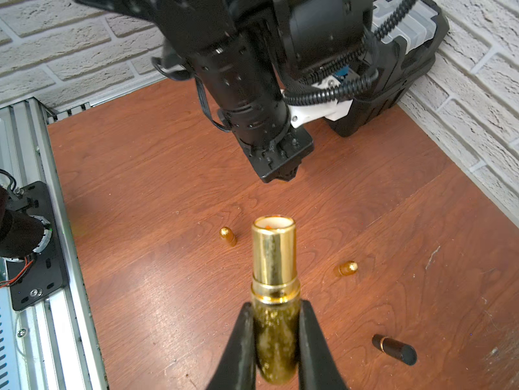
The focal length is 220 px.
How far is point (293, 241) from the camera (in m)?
0.07
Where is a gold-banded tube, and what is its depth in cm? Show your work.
Location: (276, 287)
Edges: (252, 299), (300, 299)
Span in the image = 300 - 252 = 48 px
Physical span ≈ 1.6 cm
Depth = focal length * physical span / span in the image = 220 * 1.6 / 48 = 7.3 cm
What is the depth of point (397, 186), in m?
0.44
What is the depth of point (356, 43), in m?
0.15
